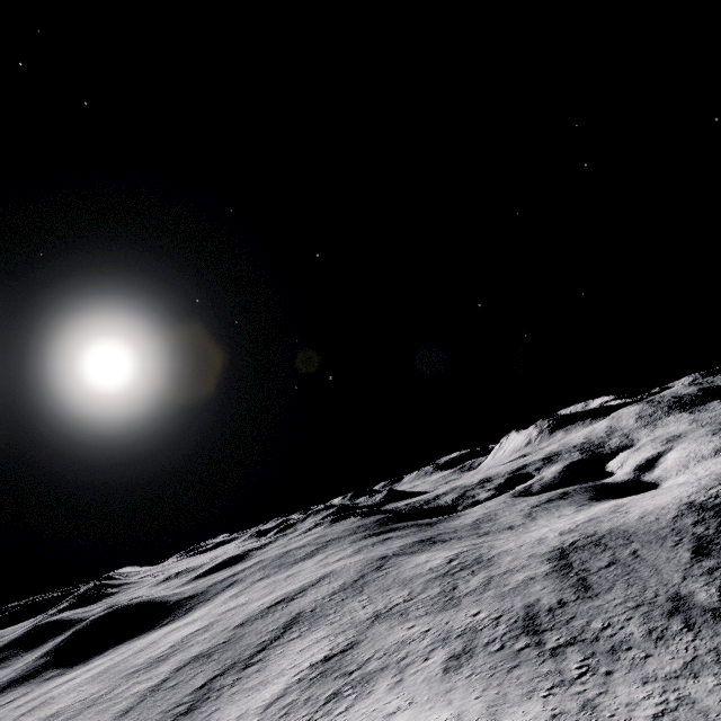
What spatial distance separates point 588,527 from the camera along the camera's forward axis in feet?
178

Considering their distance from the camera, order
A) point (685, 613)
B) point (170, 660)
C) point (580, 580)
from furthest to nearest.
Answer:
point (170, 660) → point (580, 580) → point (685, 613)

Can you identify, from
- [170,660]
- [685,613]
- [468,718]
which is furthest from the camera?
[170,660]

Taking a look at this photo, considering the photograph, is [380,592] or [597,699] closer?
[597,699]

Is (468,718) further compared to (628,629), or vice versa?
(628,629)

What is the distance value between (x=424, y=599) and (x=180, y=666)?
145ft

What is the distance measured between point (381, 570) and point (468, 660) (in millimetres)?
42677

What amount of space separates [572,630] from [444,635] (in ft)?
40.5

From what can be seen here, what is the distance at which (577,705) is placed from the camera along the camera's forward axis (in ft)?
69.1

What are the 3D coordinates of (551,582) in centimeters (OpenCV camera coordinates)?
(2104, 2451, 3972)

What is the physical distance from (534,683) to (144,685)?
6406 centimetres

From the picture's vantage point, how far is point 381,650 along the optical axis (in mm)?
38438

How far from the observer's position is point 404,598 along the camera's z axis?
50.7 m

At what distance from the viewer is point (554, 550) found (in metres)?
48.8

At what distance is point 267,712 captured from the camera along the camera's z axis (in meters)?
35.7

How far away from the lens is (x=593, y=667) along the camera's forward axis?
24.6m

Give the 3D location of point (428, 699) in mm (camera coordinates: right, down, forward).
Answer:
(5031, 24988, 26609)

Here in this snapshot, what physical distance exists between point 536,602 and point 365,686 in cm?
1858

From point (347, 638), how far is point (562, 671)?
28910 mm

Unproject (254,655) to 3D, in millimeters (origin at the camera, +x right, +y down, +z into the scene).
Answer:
(-15476, 42826, 52406)

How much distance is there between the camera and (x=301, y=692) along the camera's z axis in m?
36.8

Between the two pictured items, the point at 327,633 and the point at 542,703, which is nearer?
the point at 542,703

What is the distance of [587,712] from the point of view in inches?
795
